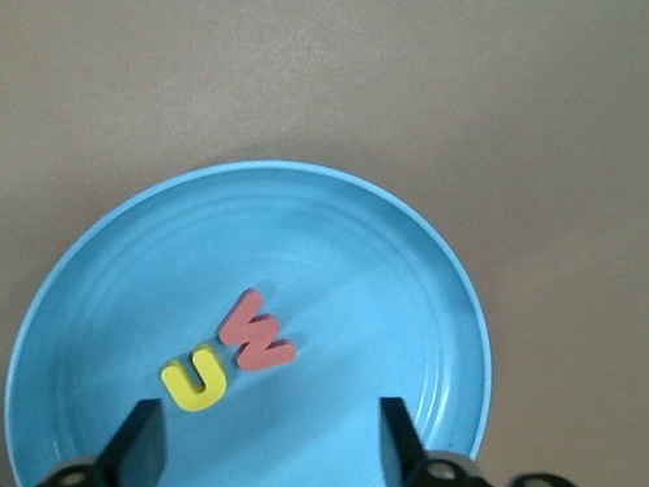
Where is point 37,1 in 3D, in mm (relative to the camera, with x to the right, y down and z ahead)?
(-110, -93, 187)

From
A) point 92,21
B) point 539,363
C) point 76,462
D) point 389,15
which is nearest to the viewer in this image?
point 76,462

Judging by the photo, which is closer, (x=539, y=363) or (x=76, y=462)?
(x=76, y=462)

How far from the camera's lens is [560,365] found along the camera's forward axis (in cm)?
26.5

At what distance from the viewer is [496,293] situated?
0.25 meters

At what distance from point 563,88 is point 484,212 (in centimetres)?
7.0

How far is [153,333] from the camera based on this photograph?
0.692 ft

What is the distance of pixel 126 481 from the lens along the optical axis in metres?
0.12

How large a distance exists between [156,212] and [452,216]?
0.435 ft

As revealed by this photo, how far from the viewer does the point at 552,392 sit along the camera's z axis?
10.48 inches

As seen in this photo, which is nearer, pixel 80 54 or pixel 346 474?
pixel 80 54

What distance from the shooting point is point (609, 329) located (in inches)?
10.56

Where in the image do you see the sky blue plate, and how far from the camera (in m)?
(406, 255), 0.222 m

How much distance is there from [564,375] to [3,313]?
0.27m

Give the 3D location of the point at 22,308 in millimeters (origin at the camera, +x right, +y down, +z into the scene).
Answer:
(-123, 27, 202)

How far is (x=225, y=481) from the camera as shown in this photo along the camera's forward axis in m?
0.23

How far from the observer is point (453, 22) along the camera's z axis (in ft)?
0.74

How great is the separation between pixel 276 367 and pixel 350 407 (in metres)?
0.04
